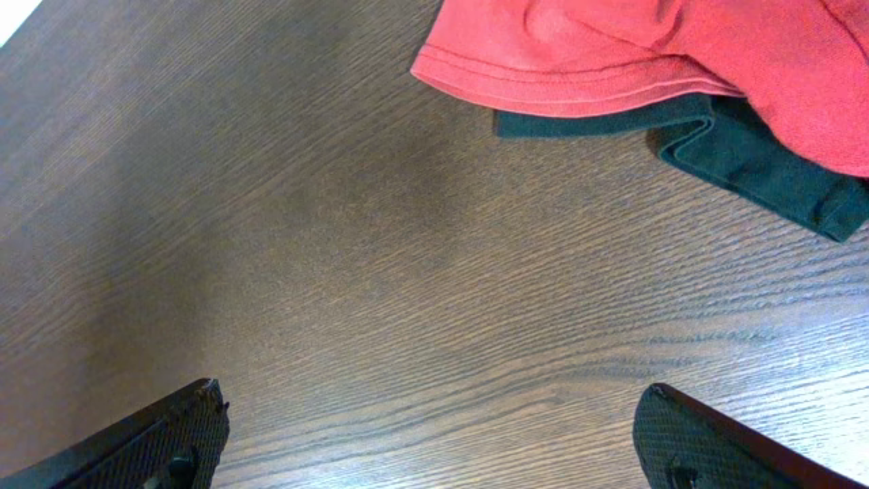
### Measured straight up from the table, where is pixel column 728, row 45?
Its height is 23 millimetres.

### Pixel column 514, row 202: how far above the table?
It's 0 millimetres up.

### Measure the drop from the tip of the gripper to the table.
The drop is 140 millimetres.

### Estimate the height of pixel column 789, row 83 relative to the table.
It's 24 millimetres up.

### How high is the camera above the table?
It's 226 millimetres up.

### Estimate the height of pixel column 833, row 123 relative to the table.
It's 22 millimetres up.

